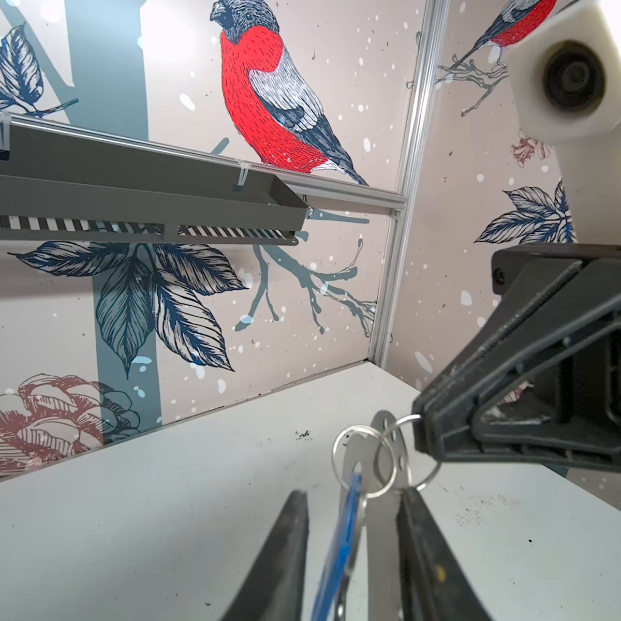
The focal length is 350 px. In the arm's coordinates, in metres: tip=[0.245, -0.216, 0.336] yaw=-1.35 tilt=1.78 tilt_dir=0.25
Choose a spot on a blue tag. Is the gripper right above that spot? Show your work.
Blue tag: at (343, 537)
Spot straight below the gripper: (345, 524)
Error right in the picture ~ -0.001 m
Error up in the picture ~ -0.003 m
Picture right, in the arm's axes = (cos(yaw), sin(yaw)) = (cos(-1.35), sin(-1.35)) = (0.219, -0.976)
Picture up, in the arm's axes = (-sin(yaw), cos(yaw)) = (0.976, 0.219)
Move = error right * picture right + error up * picture up = -0.001 * (0.219, -0.976) + (-0.003) * (0.976, 0.219) = (-0.003, 0.000) m
Goal = tip + move = (0.245, -0.216) + (-0.003, 0.000) = (0.242, -0.216) m
Length of the move = sqrt((-0.003)**2 + 0.000**2) = 0.003 m
Lined up (within 0.02 m)? 0.003 < 0.02, so yes
